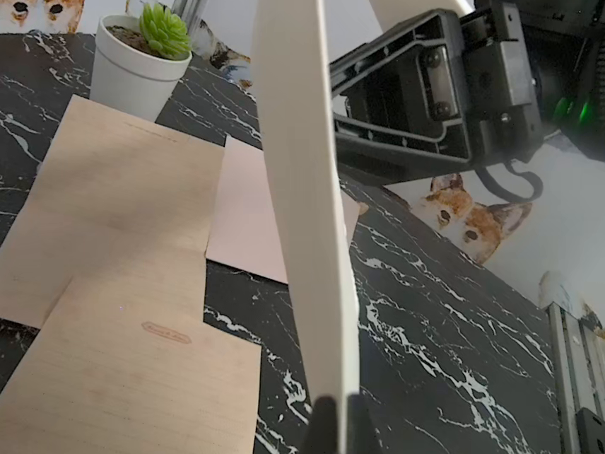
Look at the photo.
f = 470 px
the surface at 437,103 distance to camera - 0.184 meters.
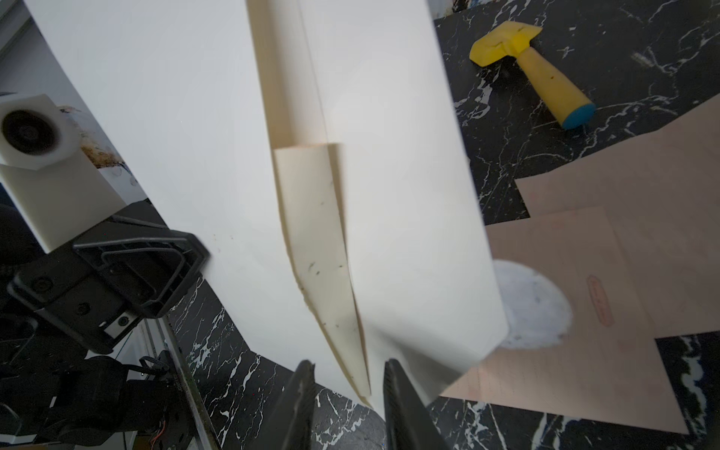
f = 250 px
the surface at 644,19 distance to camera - 0.249 meters.
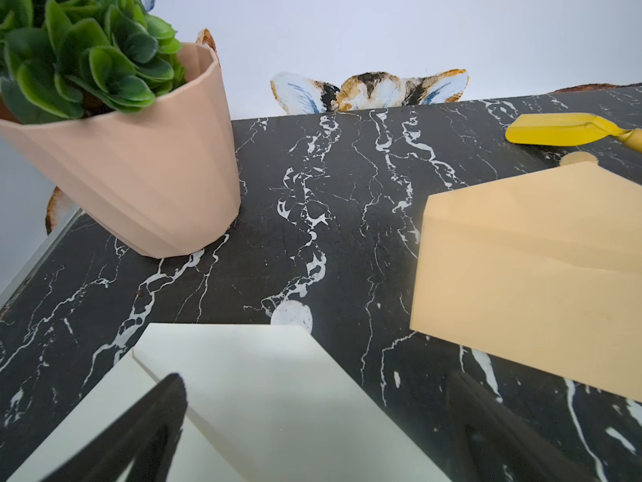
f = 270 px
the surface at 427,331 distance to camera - 0.178 meters.
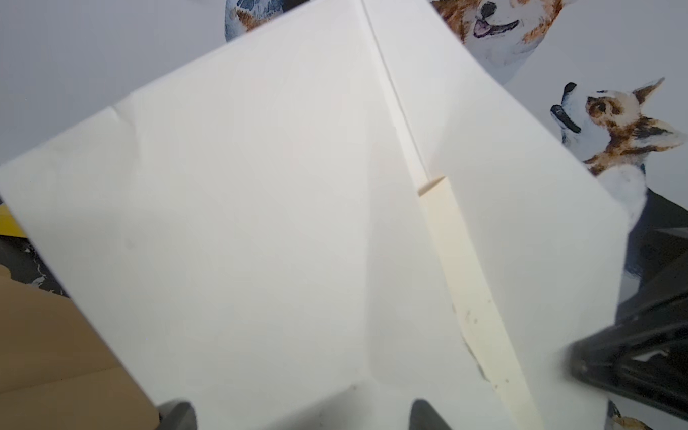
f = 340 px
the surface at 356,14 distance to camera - 0.109 meters.
